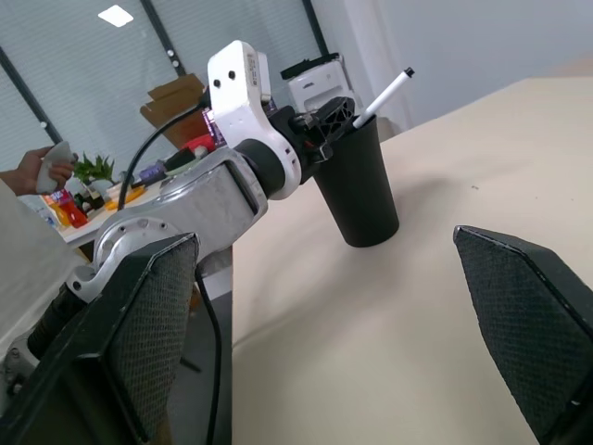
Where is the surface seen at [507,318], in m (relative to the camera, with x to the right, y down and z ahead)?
(0.046, 0.020, 0.077)

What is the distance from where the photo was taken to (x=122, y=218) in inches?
7.92

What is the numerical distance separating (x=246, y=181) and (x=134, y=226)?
0.245 feet

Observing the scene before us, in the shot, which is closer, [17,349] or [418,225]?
[17,349]

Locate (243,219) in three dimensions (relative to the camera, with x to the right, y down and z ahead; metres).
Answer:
(-0.032, -0.002, 0.240)

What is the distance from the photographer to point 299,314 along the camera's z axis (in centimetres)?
31.7

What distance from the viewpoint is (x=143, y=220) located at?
0.203 meters

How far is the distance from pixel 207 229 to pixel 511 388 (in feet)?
0.592

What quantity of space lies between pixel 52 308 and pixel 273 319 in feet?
0.574

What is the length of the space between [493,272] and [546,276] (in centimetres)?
1.6

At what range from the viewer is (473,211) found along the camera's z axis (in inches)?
13.56

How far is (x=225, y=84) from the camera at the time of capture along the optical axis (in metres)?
0.259

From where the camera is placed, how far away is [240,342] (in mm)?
318

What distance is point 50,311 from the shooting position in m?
0.208

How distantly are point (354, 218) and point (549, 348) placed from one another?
0.939 ft

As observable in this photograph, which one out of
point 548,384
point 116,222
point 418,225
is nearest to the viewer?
point 548,384

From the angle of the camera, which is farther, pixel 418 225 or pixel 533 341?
pixel 418 225

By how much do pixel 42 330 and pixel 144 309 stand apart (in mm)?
199

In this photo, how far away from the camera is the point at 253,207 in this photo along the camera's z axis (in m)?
0.244

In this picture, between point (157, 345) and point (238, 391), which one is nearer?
point (157, 345)

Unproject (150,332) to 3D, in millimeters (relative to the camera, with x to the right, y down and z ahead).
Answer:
(-26, 21, 68)

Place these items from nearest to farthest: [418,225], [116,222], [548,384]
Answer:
[548,384], [116,222], [418,225]

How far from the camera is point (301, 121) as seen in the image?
10.80 inches
